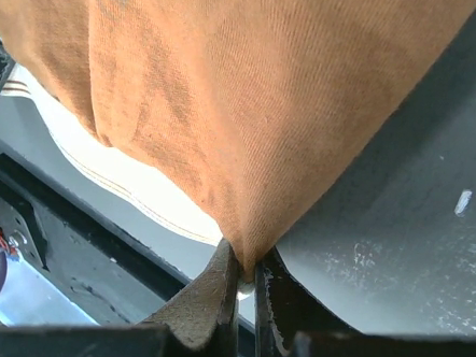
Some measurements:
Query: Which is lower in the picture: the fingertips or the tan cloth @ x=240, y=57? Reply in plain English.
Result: In the picture, the fingertips appear lower than the tan cloth @ x=240, y=57.
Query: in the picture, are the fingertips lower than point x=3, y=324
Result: No.
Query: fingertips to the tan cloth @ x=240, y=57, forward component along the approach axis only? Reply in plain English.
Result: Moving straight along its axis, the tool tip reaches the level of the tan cloth @ x=240, y=57 after 0.6 cm.
